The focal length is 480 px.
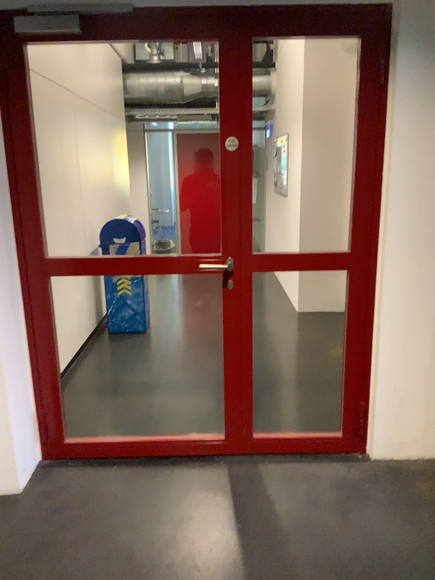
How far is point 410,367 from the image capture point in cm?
245

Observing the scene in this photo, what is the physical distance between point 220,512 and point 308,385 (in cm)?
146

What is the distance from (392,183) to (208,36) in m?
1.05

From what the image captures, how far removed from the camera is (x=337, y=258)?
2.42m

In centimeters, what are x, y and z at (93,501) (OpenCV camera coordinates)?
(-59, 99, 226)

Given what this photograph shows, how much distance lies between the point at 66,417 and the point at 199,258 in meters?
1.38

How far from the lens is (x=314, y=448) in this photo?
259cm

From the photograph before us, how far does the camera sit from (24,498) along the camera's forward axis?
90.1 inches

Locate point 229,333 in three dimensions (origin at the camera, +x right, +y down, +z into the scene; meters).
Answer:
(0.05, 0.23, 2.44)

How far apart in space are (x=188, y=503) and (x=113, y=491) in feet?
1.23

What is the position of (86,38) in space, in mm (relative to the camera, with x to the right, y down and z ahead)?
(-576, -1086, 2105)

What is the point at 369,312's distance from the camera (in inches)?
95.0

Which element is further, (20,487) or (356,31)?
(20,487)

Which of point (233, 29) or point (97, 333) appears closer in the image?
point (233, 29)

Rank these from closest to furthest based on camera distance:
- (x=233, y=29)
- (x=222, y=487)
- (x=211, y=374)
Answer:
1. (x=233, y=29)
2. (x=222, y=487)
3. (x=211, y=374)

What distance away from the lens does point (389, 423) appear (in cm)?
251

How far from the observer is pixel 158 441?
2.64 m

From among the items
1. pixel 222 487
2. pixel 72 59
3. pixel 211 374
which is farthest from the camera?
pixel 72 59

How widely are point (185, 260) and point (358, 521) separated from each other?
1.41 metres

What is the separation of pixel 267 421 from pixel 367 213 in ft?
4.53

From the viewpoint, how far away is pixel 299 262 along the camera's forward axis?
7.91ft

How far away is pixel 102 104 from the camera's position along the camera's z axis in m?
4.87

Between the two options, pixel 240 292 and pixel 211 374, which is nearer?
pixel 240 292
